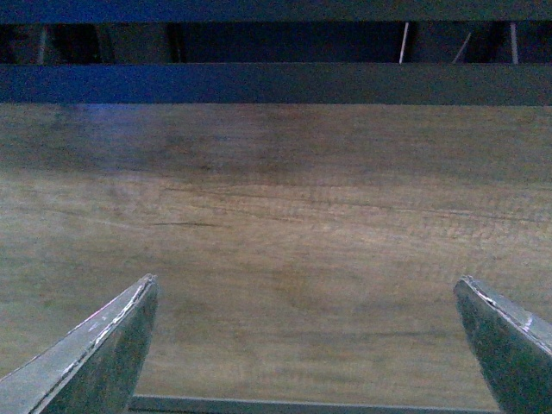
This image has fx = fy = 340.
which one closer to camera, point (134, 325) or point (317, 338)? point (134, 325)
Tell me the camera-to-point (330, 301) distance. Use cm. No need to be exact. 34
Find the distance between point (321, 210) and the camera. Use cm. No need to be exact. 29
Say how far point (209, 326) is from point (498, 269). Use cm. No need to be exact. 29
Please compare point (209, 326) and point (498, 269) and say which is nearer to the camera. point (498, 269)
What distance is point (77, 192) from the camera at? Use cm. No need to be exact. 30
